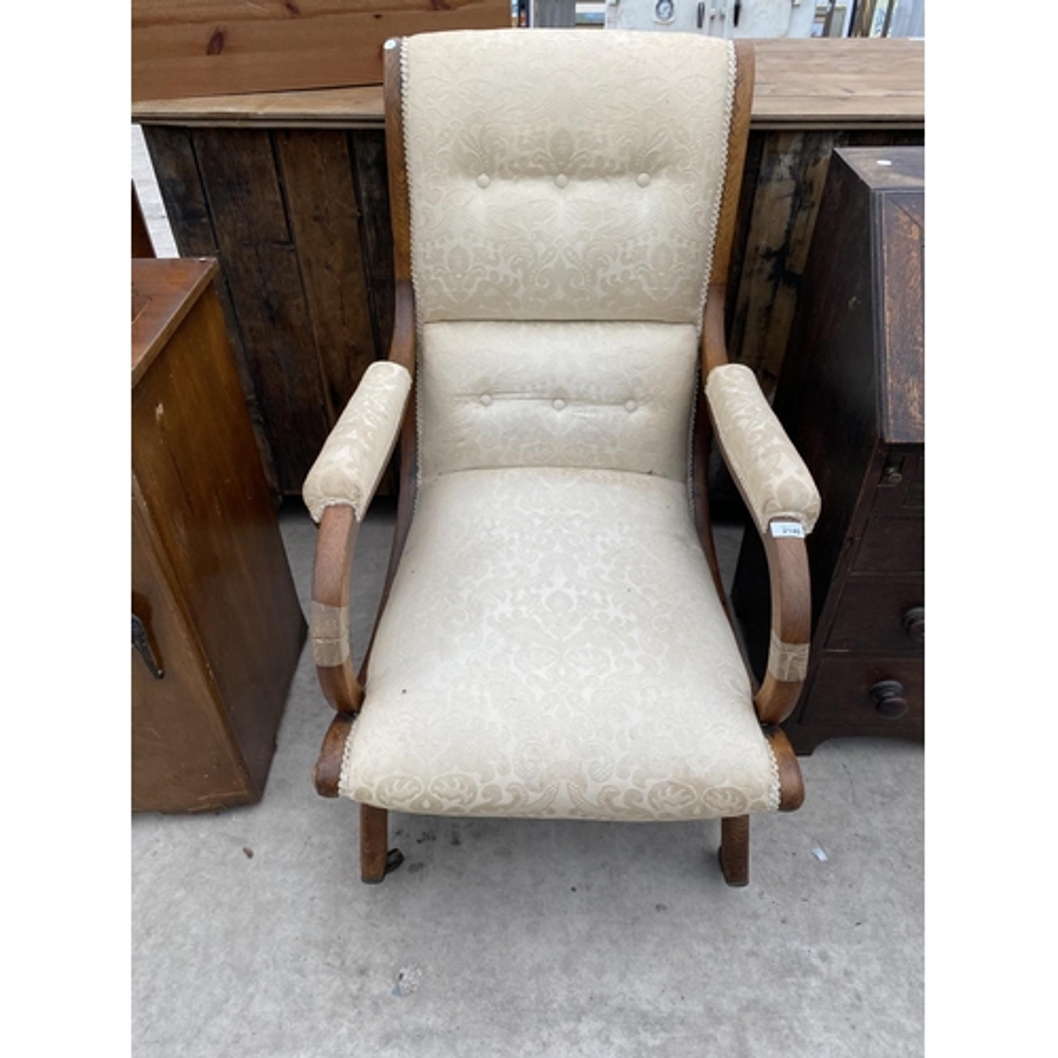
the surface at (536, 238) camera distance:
158 centimetres
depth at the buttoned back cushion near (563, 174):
157 centimetres
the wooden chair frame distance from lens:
132 centimetres
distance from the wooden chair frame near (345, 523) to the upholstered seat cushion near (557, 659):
33 centimetres
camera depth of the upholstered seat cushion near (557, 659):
139 centimetres
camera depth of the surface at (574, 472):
169 centimetres
